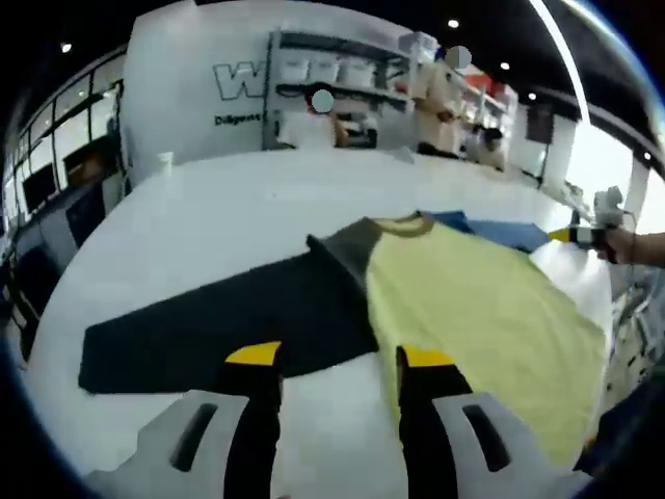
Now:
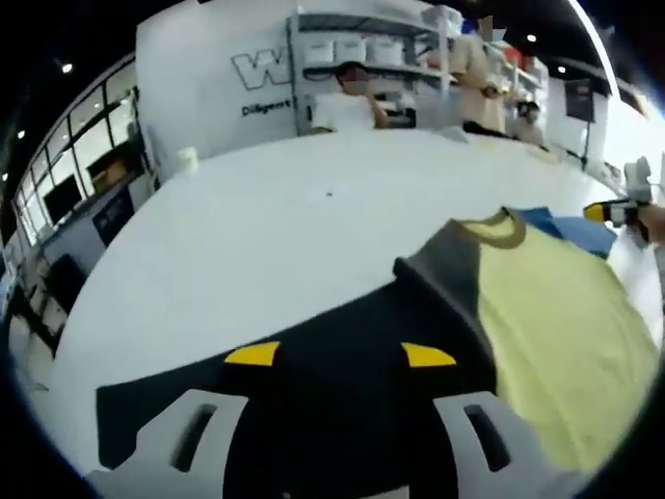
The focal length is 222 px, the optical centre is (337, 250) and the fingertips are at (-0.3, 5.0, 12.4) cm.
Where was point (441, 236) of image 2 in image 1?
[351, 227]
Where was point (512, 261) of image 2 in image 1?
[411, 245]
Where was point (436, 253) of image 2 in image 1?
[344, 236]
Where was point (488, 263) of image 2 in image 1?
[386, 245]
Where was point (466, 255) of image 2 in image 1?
[368, 239]
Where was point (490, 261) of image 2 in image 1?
[388, 244]
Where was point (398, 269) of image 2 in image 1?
[310, 243]
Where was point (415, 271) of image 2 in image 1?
[323, 245]
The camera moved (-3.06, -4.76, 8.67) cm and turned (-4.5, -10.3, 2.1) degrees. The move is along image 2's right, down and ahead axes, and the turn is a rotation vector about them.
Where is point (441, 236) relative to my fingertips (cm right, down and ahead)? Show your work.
In image 1: (351, 227)
Lens distortion: too large to triangulate
Depth by eye ≈ 23.3 cm
Right of the camera ≈ 11.8 cm
Down from the camera ≈ -1.6 cm
Offset = (right, down, depth) − fingertips = (11.8, -1.6, 23.3) − (-0.3, 5.0, 12.4) = (12.1, -6.6, 10.9) cm
Between the fingers? no
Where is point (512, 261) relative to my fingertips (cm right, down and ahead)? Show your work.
In image 1: (411, 245)
Lens distortion: too large to triangulate
Depth by eye ≈ 19.9 cm
Right of the camera ≈ 20.4 cm
Down from the camera ≈ 1.3 cm
Offset = (right, down, depth) − fingertips = (20.4, 1.3, 19.9) − (-0.3, 5.0, 12.4) = (20.7, -3.7, 7.5) cm
Between the fingers? no
